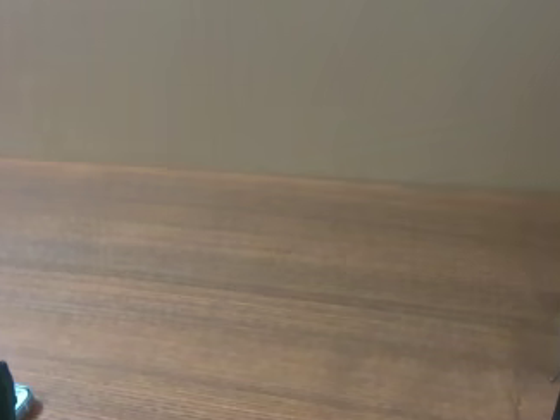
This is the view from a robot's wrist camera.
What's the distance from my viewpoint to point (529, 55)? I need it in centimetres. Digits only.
54.0
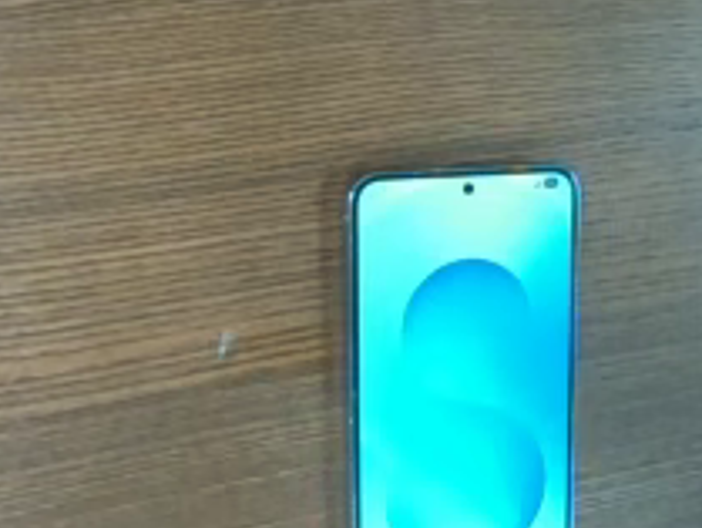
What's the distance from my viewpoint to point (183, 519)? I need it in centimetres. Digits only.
31.3
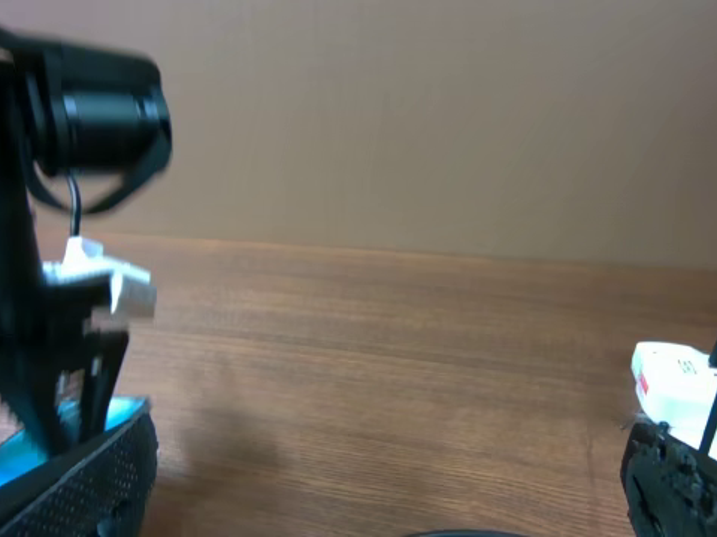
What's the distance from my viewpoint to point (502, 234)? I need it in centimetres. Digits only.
60.3
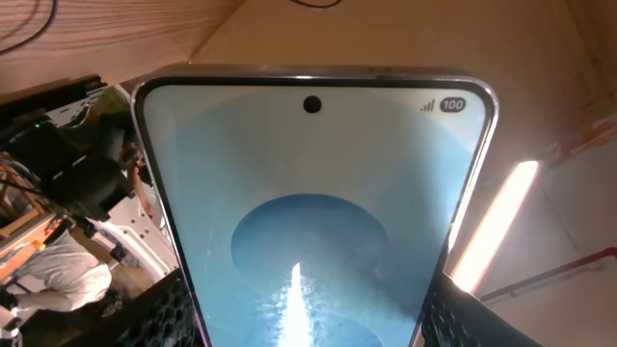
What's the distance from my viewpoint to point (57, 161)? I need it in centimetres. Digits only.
40.8
